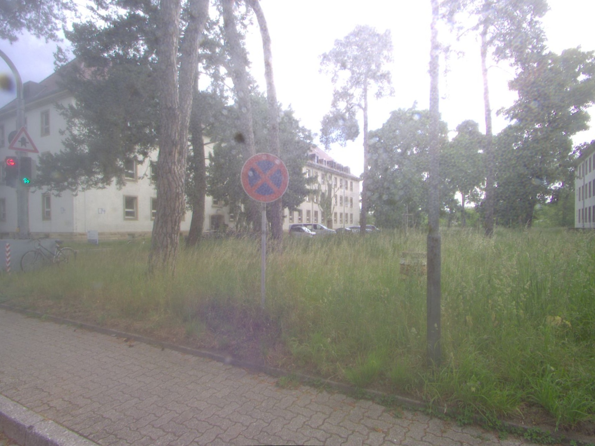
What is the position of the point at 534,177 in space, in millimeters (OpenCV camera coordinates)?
(27493, -5130, 43870)

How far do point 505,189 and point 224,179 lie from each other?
1400 inches

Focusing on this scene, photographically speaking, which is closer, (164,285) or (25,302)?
(164,285)

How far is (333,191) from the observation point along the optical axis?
73359mm

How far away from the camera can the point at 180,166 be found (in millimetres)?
7213

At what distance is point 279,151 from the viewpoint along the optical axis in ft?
42.4

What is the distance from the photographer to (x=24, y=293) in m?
6.71

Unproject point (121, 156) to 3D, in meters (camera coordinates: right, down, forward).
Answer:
(-4.54, -1.64, 9.21)

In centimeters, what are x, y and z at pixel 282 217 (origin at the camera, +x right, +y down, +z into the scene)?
(-56, -17, 1281)

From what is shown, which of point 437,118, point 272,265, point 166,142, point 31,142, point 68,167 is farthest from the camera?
point 68,167

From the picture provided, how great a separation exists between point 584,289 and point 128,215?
34.6 meters

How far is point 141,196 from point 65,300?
30338 mm

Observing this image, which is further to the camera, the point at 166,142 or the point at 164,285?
the point at 166,142

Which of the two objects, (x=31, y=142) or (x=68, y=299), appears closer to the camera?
(x=68, y=299)

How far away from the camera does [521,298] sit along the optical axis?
403 centimetres

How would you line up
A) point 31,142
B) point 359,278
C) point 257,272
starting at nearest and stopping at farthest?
point 359,278 → point 257,272 → point 31,142

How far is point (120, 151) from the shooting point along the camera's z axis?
9.07 meters

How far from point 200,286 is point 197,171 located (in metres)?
11.2

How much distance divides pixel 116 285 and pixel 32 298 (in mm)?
1765

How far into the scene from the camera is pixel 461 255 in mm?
4196

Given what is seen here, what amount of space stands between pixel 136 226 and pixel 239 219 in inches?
528

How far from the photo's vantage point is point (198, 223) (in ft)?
58.5

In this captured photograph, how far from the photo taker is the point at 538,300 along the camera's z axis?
3.86m
